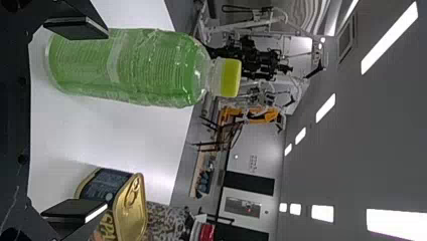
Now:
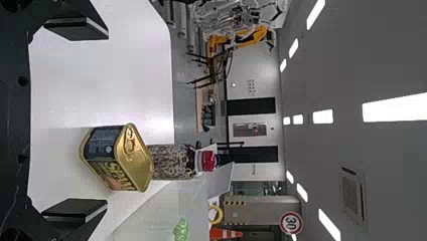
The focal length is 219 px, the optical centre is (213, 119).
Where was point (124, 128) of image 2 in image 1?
[132, 176]
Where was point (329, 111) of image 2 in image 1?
[330, 209]
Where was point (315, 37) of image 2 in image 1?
[322, 131]
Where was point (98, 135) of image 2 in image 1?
[102, 177]
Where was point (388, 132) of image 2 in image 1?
out of view
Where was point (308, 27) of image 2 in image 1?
[317, 120]
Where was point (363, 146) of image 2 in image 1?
out of view
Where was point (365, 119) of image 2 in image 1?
[368, 228]
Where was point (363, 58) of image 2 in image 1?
[368, 162]
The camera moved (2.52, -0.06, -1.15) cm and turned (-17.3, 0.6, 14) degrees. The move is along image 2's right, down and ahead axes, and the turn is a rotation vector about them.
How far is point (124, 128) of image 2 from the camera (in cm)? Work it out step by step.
In image 1: (132, 176)
Lens distortion: small
Without the rotation = (132, 176) rotated by (17.3, -0.6, -14) degrees = (141, 127)
Shift in x = 141 - 124 = 17 px
Pixels from centre = 141 - 213 = -72 px
Depth = (focal length * move right - pixels from centre * move ahead) / shift = (219 * 2.52 - (-72) * (-1.15)) / 17 = (551.88 - 82.8) / 17 = 469.08 / 17 = 27.6 cm
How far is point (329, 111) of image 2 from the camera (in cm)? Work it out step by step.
In image 1: (330, 209)
Lens distortion: small
Without the rotation = (330, 209) rotated by (17.3, -0.6, -14) degrees = (330, 111)
Shift in x = 330 - 329 = 1 px, too small to triangulate
Estimated depth ≈ 451.0 cm
